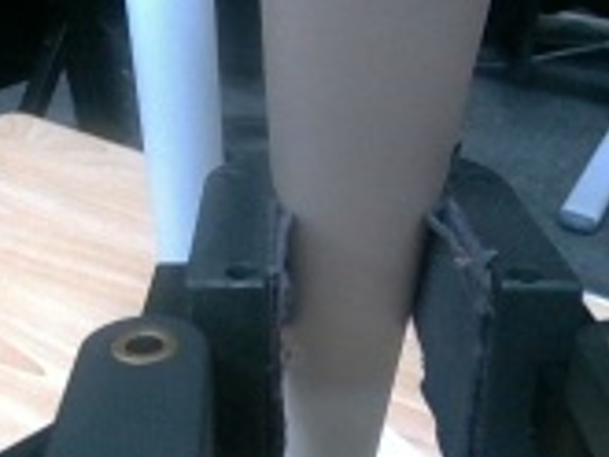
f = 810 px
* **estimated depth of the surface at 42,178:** 57.9 cm.
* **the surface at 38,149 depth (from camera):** 61.2 cm.
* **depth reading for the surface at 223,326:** 7.6 cm.
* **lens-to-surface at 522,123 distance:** 175.5 cm.
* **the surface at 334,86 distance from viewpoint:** 7.8 cm.
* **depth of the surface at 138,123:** 172.8 cm.
